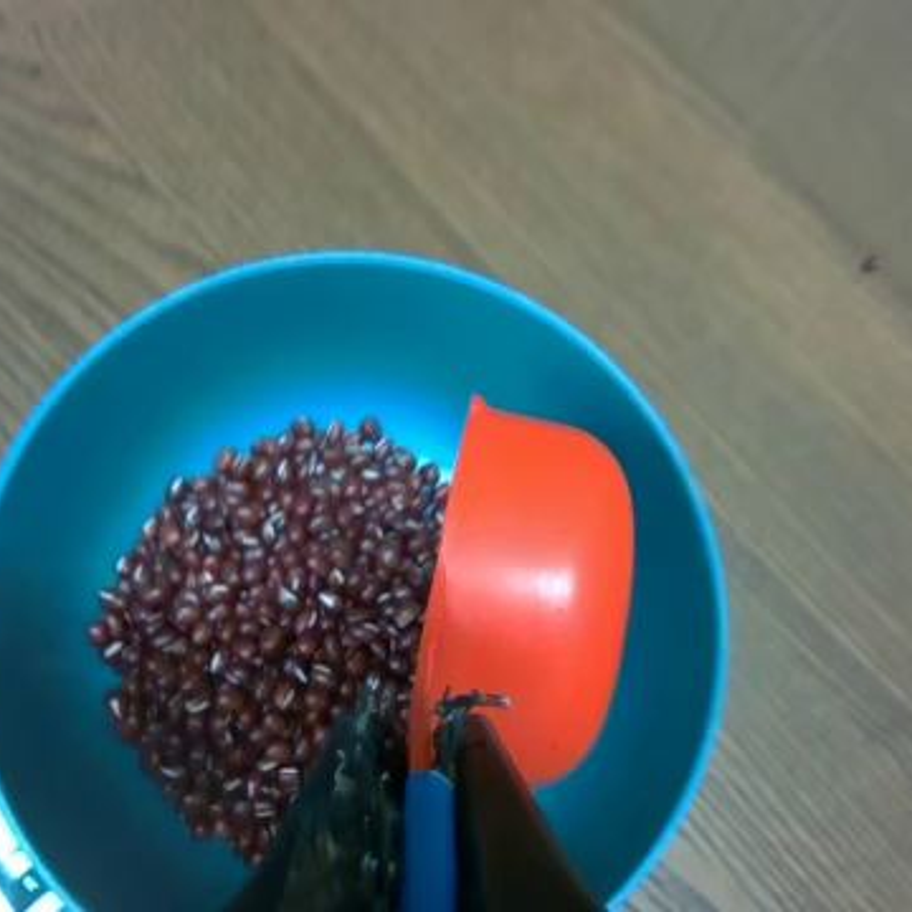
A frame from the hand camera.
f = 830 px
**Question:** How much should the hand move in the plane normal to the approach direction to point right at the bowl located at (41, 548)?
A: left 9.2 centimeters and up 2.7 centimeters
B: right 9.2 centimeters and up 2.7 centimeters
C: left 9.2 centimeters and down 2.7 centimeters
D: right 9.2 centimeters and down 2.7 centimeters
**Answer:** C

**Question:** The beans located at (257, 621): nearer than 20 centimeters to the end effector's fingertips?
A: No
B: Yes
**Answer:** B

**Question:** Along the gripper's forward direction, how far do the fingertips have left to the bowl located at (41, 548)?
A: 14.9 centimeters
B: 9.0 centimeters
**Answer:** B

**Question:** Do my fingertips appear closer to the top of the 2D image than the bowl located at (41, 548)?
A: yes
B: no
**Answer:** B

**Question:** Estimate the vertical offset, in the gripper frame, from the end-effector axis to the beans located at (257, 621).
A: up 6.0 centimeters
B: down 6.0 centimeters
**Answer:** B

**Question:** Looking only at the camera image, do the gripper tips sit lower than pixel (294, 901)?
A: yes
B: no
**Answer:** B

